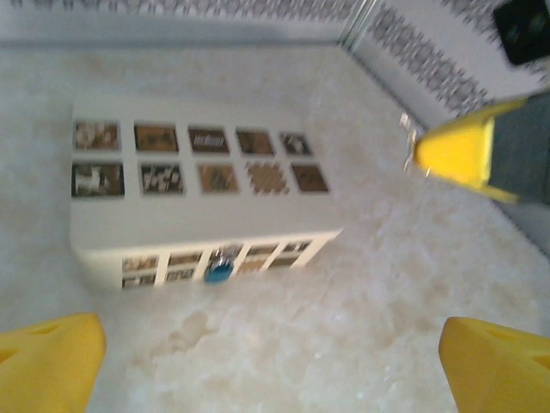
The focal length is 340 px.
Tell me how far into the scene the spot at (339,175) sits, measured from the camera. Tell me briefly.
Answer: It's roughly 51.6 centimeters from the lens.
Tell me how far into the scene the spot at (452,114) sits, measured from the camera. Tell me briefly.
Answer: It's roughly 70.1 centimeters from the lens.
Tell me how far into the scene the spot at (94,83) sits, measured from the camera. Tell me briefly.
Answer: It's roughly 45.0 centimeters from the lens.
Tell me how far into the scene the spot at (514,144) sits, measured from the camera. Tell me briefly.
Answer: It's roughly 17.4 centimeters from the lens.
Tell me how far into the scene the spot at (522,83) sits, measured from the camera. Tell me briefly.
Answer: It's roughly 59.5 centimeters from the lens.
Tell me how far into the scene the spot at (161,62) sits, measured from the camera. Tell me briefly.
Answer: It's roughly 52.5 centimeters from the lens.
